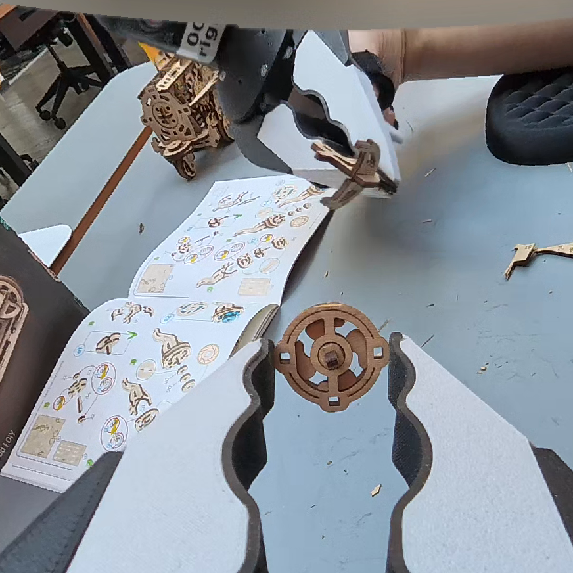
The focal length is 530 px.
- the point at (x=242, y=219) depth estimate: 44.6 centimetres
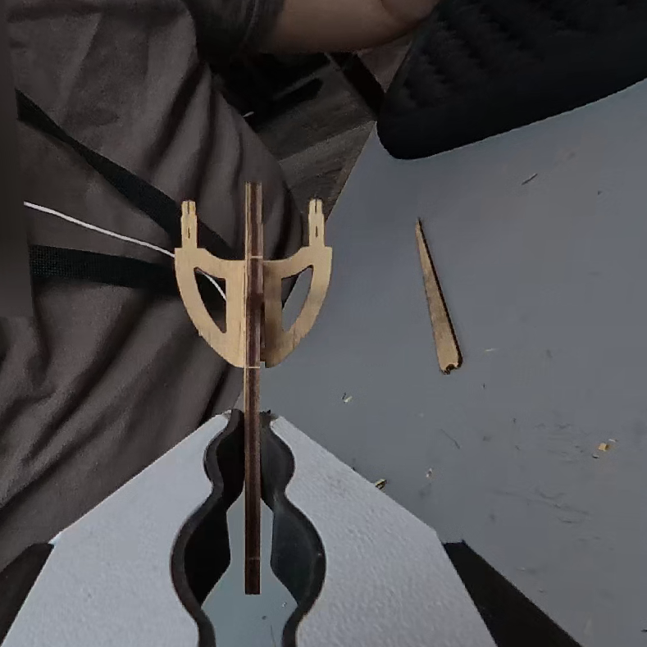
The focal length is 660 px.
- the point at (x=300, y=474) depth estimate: 10.8 centimetres
